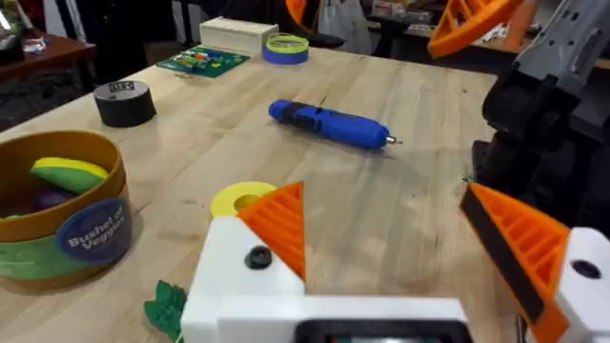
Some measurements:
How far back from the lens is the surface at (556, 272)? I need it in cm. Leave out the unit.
14.0
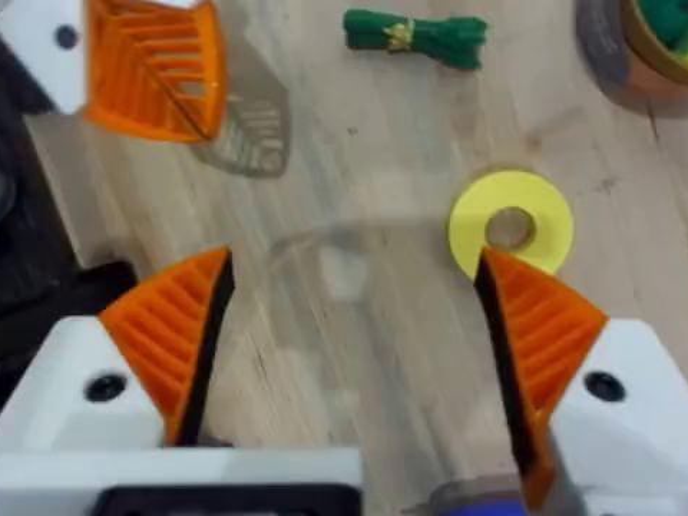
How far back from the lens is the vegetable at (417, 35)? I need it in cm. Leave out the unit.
36.4
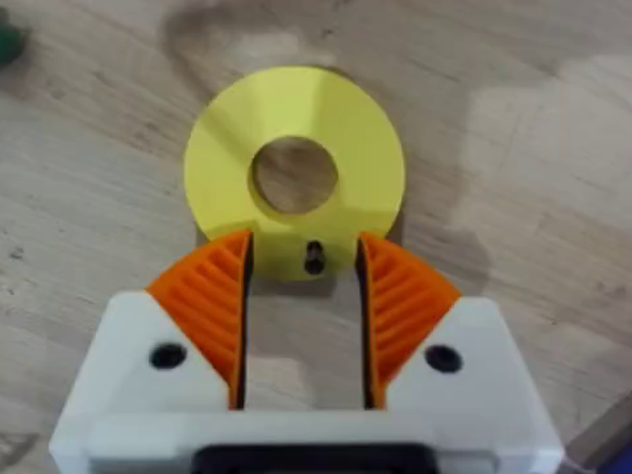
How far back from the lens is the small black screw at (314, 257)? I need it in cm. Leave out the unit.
20.6
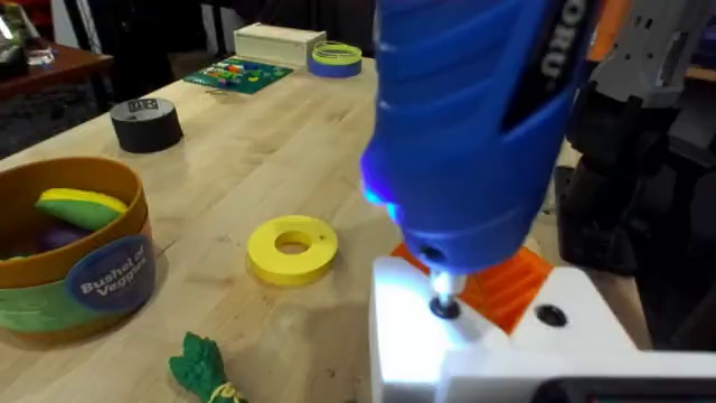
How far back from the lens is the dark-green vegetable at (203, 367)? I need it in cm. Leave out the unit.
28.3
